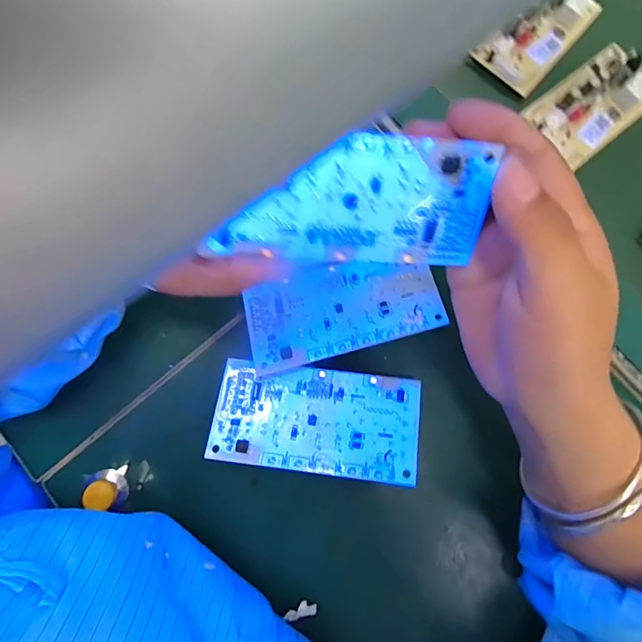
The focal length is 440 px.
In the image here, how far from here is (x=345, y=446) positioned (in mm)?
255

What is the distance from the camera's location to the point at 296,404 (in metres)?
0.263

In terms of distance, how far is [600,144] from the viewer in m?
0.296

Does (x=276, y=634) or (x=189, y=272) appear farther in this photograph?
(x=276, y=634)

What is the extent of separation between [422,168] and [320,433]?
0.159 metres

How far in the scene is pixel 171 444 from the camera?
27.9 centimetres

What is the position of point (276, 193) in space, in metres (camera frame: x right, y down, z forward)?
(-0.017, -0.050, 0.167)

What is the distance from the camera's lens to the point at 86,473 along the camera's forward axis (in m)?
0.276

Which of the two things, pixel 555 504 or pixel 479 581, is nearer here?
pixel 555 504

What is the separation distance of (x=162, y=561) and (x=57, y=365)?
115 mm

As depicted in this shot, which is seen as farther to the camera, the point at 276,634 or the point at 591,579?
the point at 276,634

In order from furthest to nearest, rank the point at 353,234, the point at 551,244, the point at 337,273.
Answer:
the point at 337,273 → the point at 353,234 → the point at 551,244

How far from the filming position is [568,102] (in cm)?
28.9

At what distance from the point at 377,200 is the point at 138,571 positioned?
0.591ft

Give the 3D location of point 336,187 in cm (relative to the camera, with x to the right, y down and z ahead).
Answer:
(0.7, -5.2, 16.5)

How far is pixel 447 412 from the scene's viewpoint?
0.295 meters

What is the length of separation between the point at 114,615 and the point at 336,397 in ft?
0.434

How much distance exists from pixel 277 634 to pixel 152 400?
0.137 metres

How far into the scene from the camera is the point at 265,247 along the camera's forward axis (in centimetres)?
18.2

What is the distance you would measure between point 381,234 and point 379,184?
0.022 metres

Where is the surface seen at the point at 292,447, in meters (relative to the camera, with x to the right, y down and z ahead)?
(-0.014, 0.067, 0.257)

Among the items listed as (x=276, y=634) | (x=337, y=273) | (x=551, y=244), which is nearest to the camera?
(x=551, y=244)

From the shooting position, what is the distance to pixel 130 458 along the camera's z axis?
0.277 m
